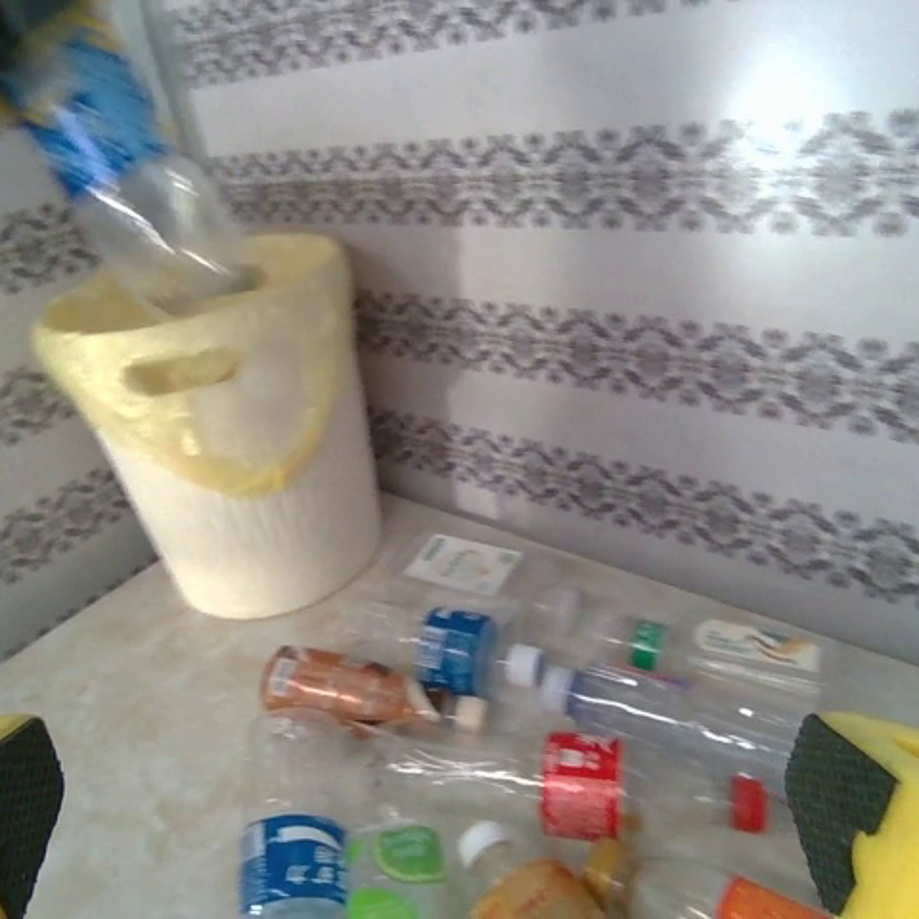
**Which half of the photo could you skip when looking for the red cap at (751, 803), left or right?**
left

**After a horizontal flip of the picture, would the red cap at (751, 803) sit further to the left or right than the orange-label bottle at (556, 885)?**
left

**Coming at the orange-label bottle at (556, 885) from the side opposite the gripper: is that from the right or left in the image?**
right

